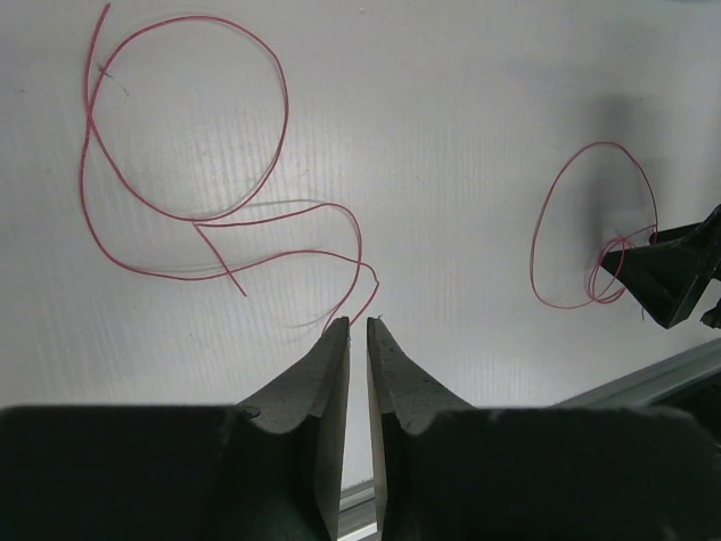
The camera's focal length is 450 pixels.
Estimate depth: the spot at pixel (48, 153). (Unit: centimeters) Depth: 19.6cm.
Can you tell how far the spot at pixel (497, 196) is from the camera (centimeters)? 31.4cm, roughly.
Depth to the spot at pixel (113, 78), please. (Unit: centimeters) Somewhere near 20.0cm.
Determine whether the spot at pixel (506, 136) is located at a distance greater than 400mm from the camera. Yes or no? No
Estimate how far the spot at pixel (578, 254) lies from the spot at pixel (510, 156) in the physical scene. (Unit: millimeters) Around 113mm, point to point.
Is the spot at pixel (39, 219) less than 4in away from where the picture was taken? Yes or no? No
